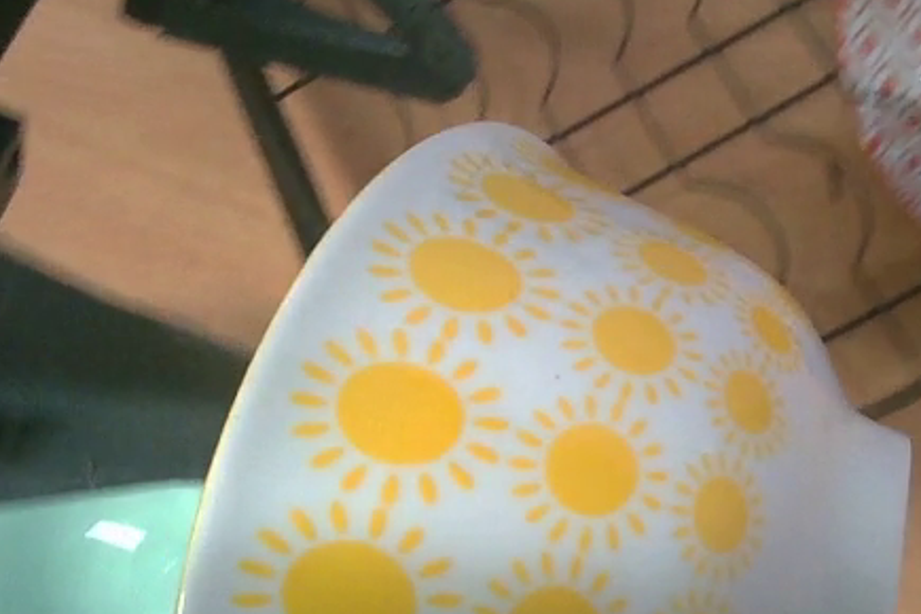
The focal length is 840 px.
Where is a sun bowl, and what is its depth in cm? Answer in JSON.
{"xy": [543, 598], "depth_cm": 7.0}
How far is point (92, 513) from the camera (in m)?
0.317
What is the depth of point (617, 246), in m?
0.088
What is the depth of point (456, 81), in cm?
18.4
